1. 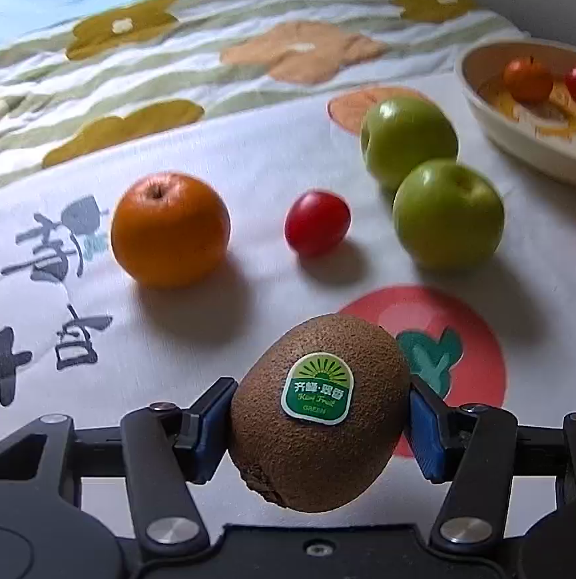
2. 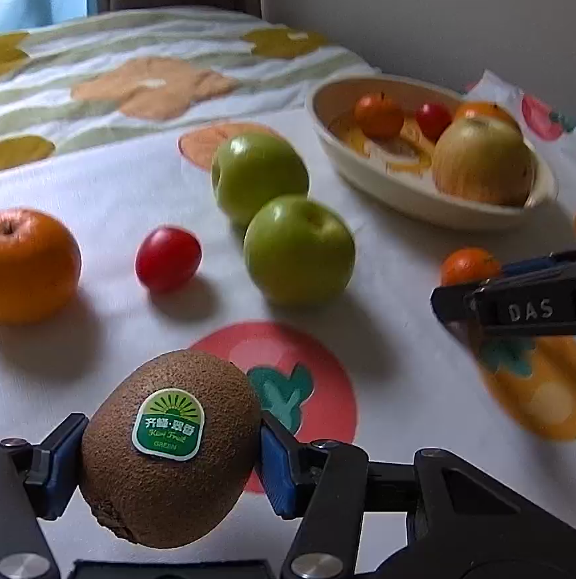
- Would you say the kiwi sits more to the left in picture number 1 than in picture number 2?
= no
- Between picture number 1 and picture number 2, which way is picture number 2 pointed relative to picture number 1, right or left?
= right
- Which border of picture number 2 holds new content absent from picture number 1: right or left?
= right
